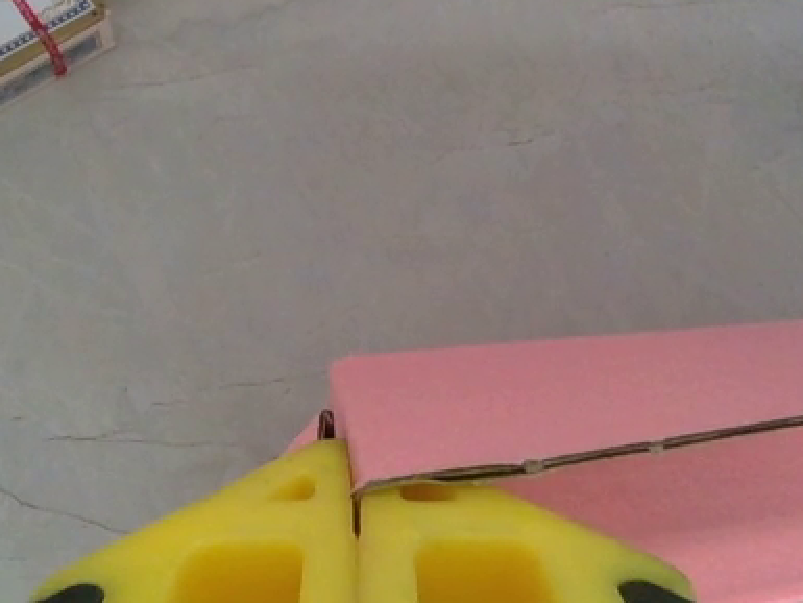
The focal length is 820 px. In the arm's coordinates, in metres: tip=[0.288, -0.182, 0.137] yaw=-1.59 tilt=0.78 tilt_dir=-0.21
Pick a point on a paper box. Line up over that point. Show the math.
Paper box: pixel (795, 457)
Where the gripper would land: (264, 469)
Error right in the image ~ 0.053 m
Error up in the image ~ 0.004 m
Image right, in the arm's axes = (cos(yaw), sin(yaw)) = (cos(-1.59), sin(-1.59)) = (-0.019, -1.000)
Image up, in the arm's axes = (-sin(yaw), cos(yaw)) = (1.000, -0.019)
Move = error right * image right + error up * image up = 0.053 * (-0.019, -1.000) + 0.004 * (1.000, -0.019) = (0.003, -0.053) m
New position = tip + move = (0.288, -0.182) + (0.003, -0.053) = (0.291, -0.235) m
Length of the move = sqrt(0.003**2 + (-0.053)**2) = 0.053 m
Already lined up (within 0.02 m)? 0.053 >= 0.02, so no
